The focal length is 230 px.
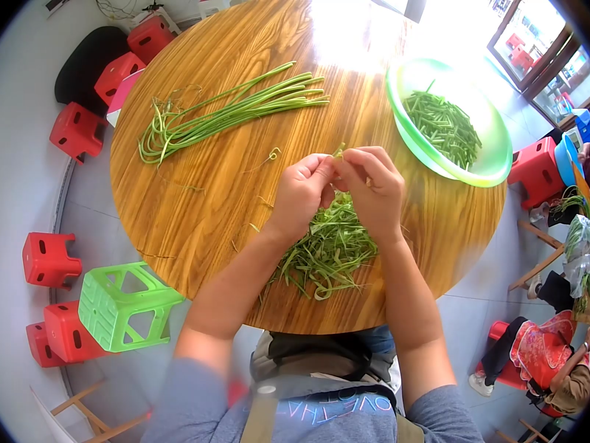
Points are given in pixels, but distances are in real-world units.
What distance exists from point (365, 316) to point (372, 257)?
3.78 inches

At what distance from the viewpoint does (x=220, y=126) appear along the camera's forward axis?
0.398 meters

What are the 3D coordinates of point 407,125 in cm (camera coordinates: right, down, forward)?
(16.8, -14.4, 28.7)

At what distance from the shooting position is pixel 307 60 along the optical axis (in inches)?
17.08

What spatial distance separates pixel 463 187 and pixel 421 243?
162mm

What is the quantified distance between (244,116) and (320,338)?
477mm

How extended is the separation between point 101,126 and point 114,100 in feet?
2.179

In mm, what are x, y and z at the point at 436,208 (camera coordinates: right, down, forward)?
(257, -25, 355)

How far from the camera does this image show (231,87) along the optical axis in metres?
0.426

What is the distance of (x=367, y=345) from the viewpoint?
41.1cm

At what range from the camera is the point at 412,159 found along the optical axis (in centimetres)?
37.4

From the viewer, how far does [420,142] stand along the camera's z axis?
285 millimetres

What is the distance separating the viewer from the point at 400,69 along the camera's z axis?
1.048 ft

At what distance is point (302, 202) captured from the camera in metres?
0.250

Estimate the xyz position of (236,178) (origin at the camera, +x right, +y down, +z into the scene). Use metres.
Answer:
(-0.102, -0.075, 0.381)

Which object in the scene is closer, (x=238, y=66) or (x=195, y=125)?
(x=195, y=125)

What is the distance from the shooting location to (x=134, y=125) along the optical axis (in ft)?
1.383

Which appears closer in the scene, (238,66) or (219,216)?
(219,216)

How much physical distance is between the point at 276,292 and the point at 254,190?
17.0 cm

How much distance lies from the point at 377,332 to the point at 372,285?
158 mm
